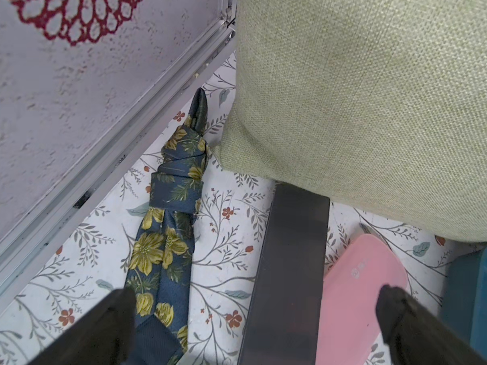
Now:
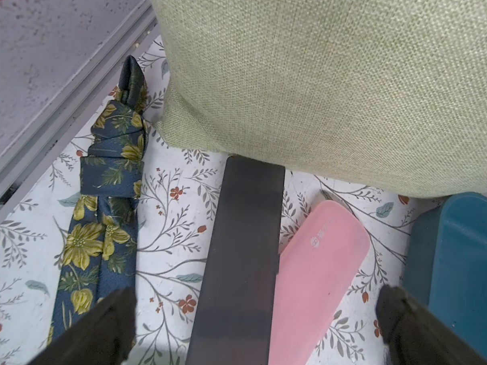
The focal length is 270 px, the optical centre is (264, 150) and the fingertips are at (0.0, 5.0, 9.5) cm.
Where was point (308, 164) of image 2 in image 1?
[355, 198]
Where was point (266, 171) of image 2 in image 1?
[314, 201]
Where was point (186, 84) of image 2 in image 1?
[253, 119]
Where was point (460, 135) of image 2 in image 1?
out of view
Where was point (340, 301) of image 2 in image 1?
[377, 334]
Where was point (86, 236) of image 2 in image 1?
[150, 244]
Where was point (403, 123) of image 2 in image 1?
[457, 173]
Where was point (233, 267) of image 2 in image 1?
[281, 289]
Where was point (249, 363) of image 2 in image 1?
out of view
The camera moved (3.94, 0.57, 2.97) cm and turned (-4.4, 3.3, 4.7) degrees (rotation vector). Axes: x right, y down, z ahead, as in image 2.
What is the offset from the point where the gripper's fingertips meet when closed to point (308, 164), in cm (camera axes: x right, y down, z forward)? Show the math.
Same point in image 1: (355, 198)
Lens distortion: small
Corrected for the turn = (355, 198) rotated by (4.4, -3.3, -4.7) degrees = (340, 169)
Shift in x = 340 − 308 = 32 px
Pixels from centre = 340 − 264 = 76 px
Depth = (focal length × move right − pixels from centre × move ahead) ÷ shift = (270 × 3.94 − 76 × 2.97) ÷ 32 = (1063.8 − 225.72) ÷ 32 = 838.08 ÷ 32 = 26.2 cm
Right of the camera = (x − centre x) × depth ÷ focal length = (308 − 264) × 26.2 ÷ 270 = 4.3 cm
Down from the camera = (y − centre y) × depth ÷ focal length = (164 − 150) × 26.2 ÷ 270 = 1.4 cm
Offset = (right, down, depth) − fingertips = (4.3, 1.4, 26.2) − (0.0, 5.0, 9.5) = (4.3, -3.6, 16.7) cm
If I closed now, would that point be between the fingertips? no
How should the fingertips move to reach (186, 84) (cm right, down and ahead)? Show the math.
Same point in image 1: (253, 119)
Lens distortion: small
Corrected for the turn = (253, 119) rotated by (4.4, -3.3, -4.7) degrees = (234, 99)
Shift in x = 234 − 186 = 48 px
Pixels from centre = 234 − 264 = -30 px
Depth = (focal length × move right − pixels from centre × move ahead) ÷ shift = (270 × 3.94 − (-30) × 2.97) ÷ 48 = (1063.8 − (-89.1)) ÷ 48 = 1152.9 ÷ 48 = 24.0 cm
Right of the camera ≈ -6.9 cm
Down from the camera ≈ -5.4 cm
Offset = (right, down, depth) − fingertips = (-6.9, -5.4, 24.0) − (0.0, 5.0, 9.5) = (-6.9, -10.4, 14.5) cm
If I closed now, would that point be between the fingertips? no
